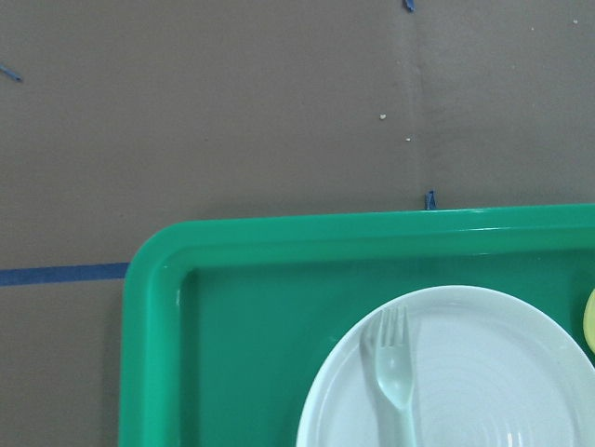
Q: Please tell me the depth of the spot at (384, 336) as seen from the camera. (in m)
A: 0.257 meters
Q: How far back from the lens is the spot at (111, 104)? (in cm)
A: 28.3 centimeters
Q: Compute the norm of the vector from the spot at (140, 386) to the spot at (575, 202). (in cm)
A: 29.6 centimeters
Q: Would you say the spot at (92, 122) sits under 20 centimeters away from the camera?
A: No
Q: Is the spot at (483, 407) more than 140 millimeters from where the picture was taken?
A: Yes
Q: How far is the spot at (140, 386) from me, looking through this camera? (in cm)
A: 22.4 centimeters
